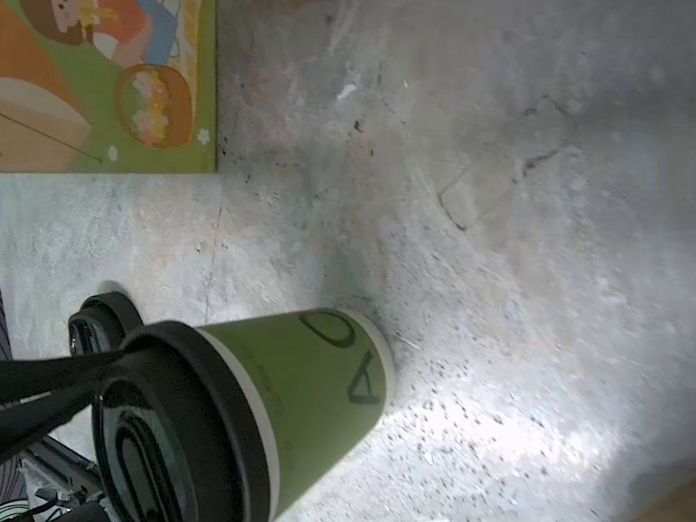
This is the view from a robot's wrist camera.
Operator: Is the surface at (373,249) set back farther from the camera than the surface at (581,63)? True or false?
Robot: True.
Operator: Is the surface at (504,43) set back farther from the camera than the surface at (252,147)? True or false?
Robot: False.
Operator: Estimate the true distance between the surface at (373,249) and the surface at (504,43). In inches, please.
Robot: They're about 3.7 inches apart.
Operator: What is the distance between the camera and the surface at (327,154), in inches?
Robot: About 9.5 inches.
